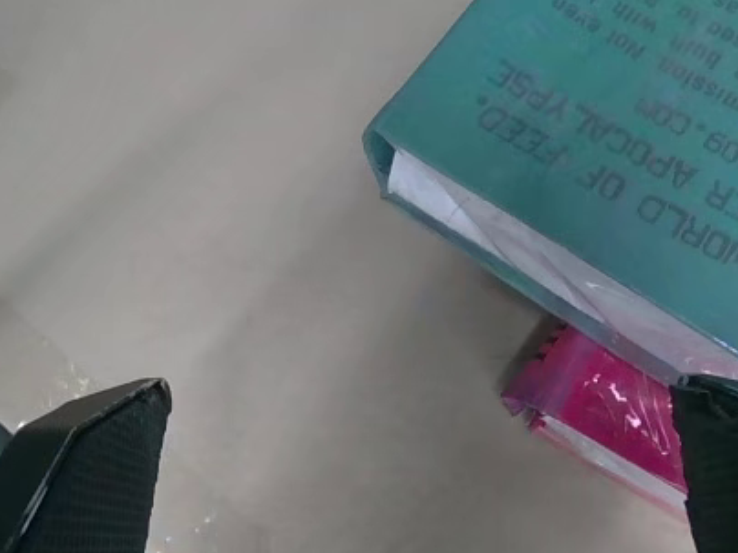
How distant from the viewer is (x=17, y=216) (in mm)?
197

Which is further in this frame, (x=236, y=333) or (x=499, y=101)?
(x=236, y=333)

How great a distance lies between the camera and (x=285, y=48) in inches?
8.25

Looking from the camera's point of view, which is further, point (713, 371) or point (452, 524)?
point (452, 524)

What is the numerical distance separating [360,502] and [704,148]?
0.349 feet

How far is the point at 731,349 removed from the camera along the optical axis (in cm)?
11.4

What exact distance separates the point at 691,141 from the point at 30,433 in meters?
0.114

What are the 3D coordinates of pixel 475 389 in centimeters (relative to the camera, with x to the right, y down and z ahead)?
(2.6, 2.8, 17.7)

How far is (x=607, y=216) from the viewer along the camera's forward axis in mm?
122

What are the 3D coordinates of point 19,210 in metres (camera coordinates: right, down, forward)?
(-0.096, -0.018, 0.197)

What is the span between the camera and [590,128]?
0.129 metres

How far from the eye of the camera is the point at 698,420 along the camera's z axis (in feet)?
0.310

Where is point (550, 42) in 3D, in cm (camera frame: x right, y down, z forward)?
(3.3, -4.3, 13.6)

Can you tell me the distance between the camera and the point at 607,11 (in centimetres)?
14.0

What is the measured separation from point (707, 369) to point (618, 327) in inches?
0.65

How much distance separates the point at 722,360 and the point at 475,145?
0.054 meters

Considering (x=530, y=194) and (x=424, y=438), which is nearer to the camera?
(x=530, y=194)

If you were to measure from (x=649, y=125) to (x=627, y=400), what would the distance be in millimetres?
57

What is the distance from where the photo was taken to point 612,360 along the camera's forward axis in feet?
0.504

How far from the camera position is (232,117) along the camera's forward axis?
0.203m

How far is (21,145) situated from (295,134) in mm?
78
